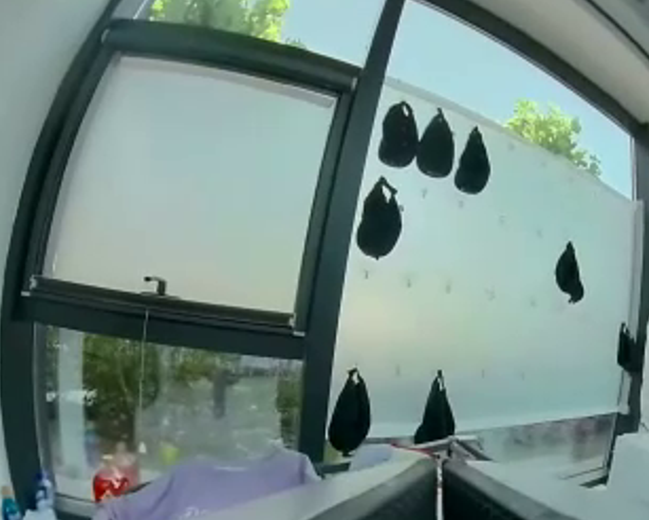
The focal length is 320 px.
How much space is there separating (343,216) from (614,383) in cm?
162.1

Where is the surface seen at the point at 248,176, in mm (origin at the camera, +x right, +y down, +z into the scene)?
(-229, -246, 988)

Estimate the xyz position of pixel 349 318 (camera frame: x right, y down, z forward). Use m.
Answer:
(0.075, 0.181, 0.995)

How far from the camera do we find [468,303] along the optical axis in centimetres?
105.3

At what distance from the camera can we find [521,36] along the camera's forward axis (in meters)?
1.23

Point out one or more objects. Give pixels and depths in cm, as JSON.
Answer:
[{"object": "purple shirt", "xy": [197, 491], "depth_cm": 49.5}]

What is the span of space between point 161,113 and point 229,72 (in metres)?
0.24

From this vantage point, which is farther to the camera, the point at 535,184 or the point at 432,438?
the point at 535,184

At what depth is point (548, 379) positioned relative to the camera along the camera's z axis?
1.06 metres

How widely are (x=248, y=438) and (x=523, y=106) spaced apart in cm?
171.1

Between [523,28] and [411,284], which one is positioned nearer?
[411,284]

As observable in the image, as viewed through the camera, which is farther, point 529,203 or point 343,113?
point 529,203

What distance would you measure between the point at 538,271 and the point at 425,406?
2.403 feet

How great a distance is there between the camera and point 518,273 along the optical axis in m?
1.10

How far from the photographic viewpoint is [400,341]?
1.01 metres

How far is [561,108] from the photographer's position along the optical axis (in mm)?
1260

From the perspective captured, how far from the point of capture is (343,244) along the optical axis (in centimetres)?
91.9

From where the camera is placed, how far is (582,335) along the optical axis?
3.638 ft
